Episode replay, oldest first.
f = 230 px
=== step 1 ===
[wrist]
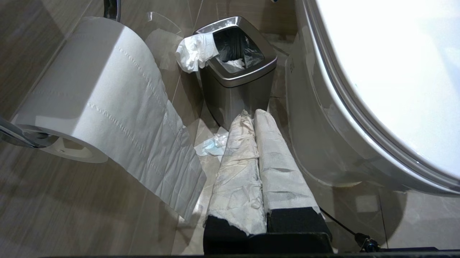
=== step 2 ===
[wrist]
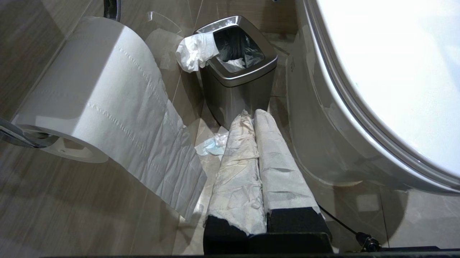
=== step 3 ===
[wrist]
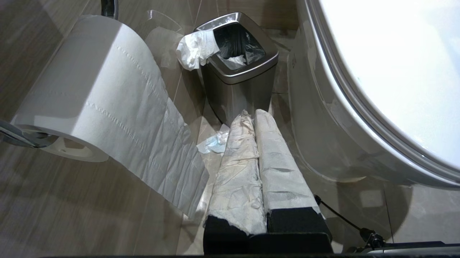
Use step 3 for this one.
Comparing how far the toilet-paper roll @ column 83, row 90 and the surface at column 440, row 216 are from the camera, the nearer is the toilet-paper roll @ column 83, row 90.
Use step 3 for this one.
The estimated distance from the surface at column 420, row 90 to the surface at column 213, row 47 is 440 millimetres.
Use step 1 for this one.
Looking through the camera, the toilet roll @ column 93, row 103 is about 152 millimetres away.
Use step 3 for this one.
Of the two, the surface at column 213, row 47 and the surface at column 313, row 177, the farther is the surface at column 313, row 177.
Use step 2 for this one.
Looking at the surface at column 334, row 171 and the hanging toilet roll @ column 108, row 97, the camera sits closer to the hanging toilet roll @ column 108, row 97.
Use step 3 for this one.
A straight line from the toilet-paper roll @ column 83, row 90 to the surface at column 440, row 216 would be 883 millimetres long.
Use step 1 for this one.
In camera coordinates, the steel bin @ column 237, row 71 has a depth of 572 millimetres.
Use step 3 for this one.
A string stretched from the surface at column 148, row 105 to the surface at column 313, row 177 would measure 624 millimetres.
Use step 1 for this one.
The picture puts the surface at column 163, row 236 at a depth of 570 millimetres.
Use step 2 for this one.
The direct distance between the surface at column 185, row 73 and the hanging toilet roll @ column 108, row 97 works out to 498 millimetres.
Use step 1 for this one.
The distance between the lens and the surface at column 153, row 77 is 211 millimetres.
